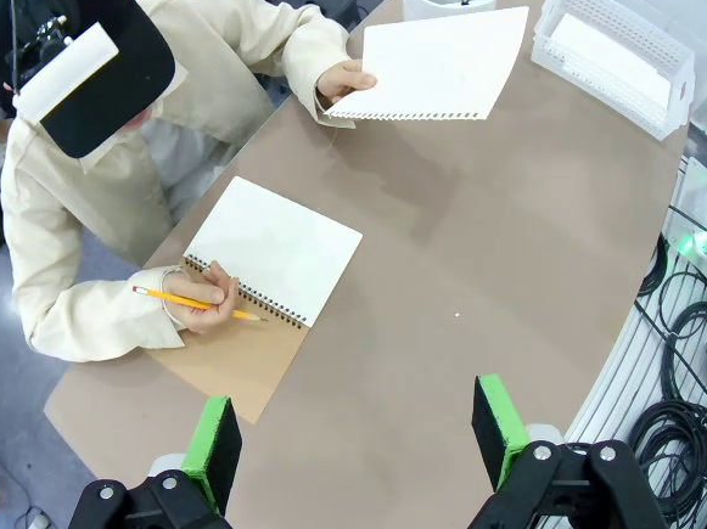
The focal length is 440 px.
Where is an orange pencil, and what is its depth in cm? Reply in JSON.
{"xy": [138, 290], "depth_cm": 51.3}
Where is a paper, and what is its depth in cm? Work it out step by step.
Location: (289, 253)
Opposite edges: (247, 292), (296, 204)
Size in pixels = √((296 − 247)² + (292 − 204)²) = 101 px
Real size ≈ 13.7 cm
Depth = focal length × real size / size in pixels = 440 × 13.7 / 101 = 59.7 cm
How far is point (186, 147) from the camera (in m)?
0.679
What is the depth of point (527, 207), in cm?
55.3
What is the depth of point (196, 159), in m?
0.712
